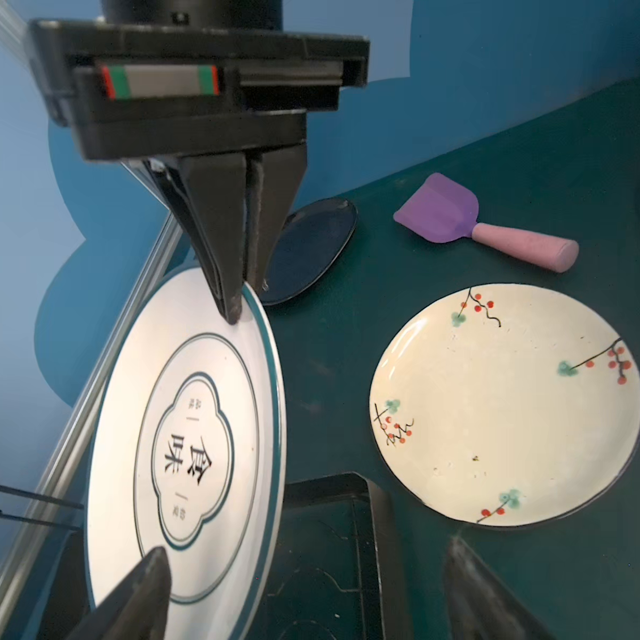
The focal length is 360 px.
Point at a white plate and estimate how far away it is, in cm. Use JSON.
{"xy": [507, 396], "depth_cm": 29.7}
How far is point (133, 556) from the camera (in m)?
0.193
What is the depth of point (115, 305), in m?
0.616
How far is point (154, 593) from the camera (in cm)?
7.9
